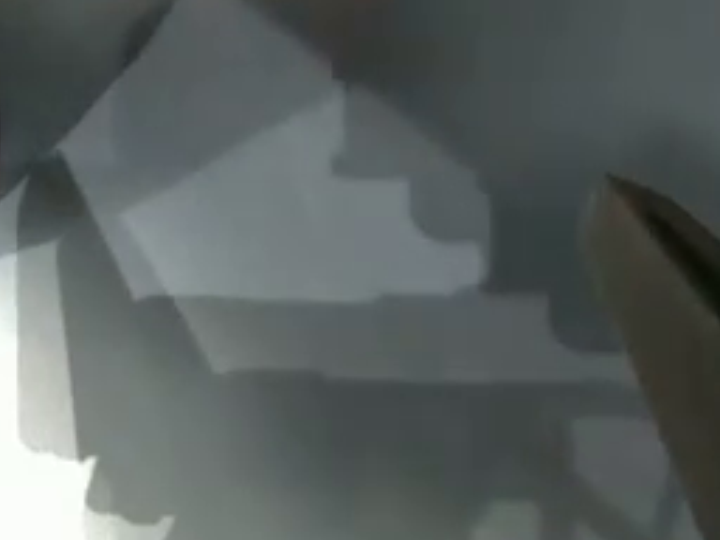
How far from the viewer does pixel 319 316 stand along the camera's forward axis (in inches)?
7.44

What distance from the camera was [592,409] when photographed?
0.19 metres

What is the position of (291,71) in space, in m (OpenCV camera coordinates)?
(-0.015, -0.043, 0.197)

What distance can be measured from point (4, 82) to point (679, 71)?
0.14 m

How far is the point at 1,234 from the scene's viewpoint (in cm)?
18.3

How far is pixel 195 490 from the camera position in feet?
0.59

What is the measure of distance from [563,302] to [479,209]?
25 millimetres

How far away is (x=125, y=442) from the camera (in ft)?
0.59

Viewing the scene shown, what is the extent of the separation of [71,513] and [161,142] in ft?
0.26

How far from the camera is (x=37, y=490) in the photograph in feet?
0.58

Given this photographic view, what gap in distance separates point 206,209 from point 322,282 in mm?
28

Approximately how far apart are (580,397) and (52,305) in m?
0.11

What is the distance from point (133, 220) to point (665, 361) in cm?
11.1

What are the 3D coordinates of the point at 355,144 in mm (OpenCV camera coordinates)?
(-1, -26, 196)

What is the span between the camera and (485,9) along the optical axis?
205mm

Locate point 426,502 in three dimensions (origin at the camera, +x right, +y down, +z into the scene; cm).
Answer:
(1.2, 4.5, 18.6)

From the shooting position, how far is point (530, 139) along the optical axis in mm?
201

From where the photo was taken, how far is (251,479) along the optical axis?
0.597 feet

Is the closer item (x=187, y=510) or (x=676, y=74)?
(x=187, y=510)
